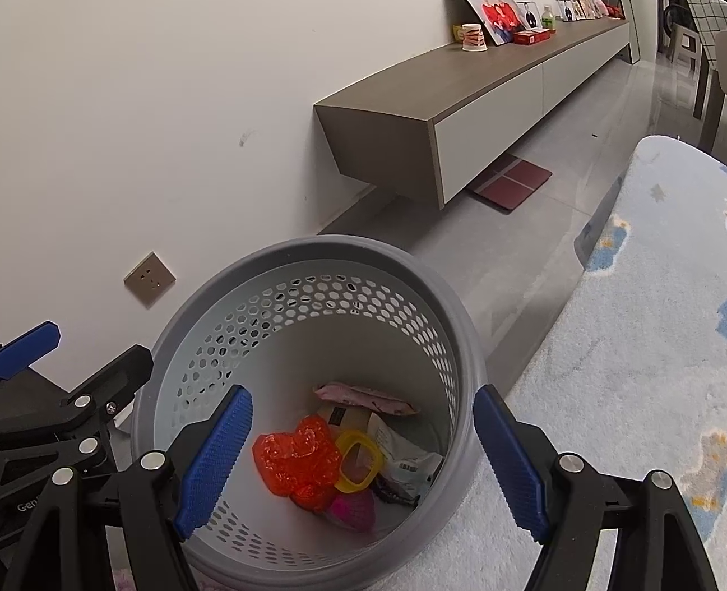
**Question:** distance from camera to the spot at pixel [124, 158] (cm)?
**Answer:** It's about 47.7 cm away.

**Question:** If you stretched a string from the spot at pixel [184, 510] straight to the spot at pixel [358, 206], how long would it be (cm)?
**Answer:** roughly 92.1 cm

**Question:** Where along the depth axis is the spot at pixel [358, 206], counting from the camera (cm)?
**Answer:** 93.1 cm.

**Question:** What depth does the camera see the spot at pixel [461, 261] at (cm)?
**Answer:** It's about 82.0 cm away.

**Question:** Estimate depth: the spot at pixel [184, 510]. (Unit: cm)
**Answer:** The depth is 5.8 cm.

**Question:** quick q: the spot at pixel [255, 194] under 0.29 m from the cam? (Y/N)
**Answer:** N

